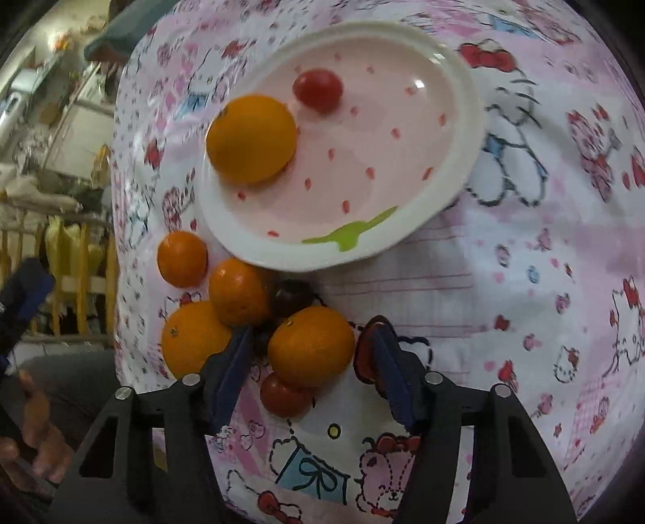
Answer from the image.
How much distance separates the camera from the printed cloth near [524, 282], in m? 0.082
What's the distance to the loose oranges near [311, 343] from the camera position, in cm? 11.0
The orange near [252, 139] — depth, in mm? 126
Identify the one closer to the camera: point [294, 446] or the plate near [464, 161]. plate near [464, 161]
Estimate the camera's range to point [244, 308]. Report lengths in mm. 132
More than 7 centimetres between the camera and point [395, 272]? Yes.
